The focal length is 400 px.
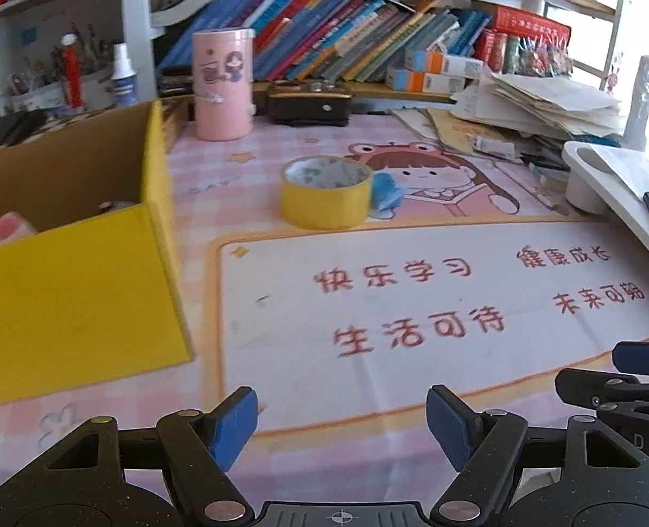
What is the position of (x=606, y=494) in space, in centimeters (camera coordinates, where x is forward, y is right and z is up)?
(5.0, 5.1, -4.1)

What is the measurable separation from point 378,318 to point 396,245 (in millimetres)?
95

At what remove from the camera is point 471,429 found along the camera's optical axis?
96 mm

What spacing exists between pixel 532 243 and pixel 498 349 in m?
0.167

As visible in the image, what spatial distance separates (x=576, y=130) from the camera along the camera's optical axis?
1.619 feet

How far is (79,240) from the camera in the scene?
0.549ft

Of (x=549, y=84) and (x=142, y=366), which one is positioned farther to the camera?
(x=549, y=84)

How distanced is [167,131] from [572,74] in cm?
84.4

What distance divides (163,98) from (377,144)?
38.2 cm

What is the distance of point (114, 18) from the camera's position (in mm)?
687

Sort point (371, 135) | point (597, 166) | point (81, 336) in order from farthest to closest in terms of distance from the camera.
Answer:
point (371, 135) → point (597, 166) → point (81, 336)

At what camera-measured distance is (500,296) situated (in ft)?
1.015

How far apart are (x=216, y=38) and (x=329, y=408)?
0.475m

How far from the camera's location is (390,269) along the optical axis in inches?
13.00

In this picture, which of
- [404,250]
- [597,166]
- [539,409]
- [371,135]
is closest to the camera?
[539,409]

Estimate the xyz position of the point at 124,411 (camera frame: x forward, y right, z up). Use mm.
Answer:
(213, -125, -89)

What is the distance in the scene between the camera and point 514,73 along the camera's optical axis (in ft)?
2.300

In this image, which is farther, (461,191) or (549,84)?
(549,84)

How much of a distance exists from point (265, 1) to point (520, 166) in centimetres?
51.4

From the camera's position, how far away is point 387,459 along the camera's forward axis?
0.665 ft

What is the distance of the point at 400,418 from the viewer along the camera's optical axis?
221 mm

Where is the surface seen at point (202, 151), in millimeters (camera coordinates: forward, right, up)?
(519, -168, 156)

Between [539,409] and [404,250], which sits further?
[404,250]
